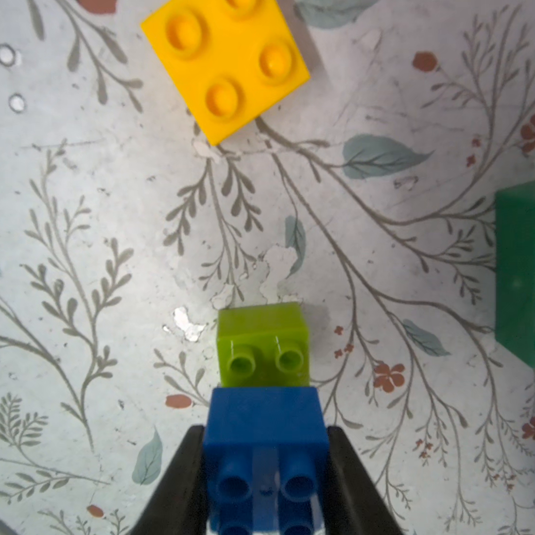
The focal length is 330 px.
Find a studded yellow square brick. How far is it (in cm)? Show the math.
Pixel: (218, 33)
Edges: (173, 81), (283, 16)
Size in the image = sqrt((283 - 173)^2 + (81 - 16)^2) = 128 px
Physical size: about 3.2 cm
Depth = focal length * physical size / size in the image = 330 * 3.2 / 128 = 8.2 cm
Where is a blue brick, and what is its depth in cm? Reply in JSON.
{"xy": [267, 446], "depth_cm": 7.7}
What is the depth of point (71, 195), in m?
0.109
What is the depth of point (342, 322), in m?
0.135
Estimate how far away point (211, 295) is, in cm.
12.5
